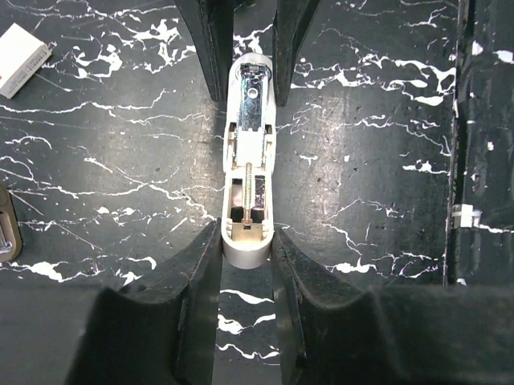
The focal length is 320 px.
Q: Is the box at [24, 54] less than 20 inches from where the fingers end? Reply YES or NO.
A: YES
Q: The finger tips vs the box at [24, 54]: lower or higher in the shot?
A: lower
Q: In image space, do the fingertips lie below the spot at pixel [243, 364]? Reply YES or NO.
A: NO
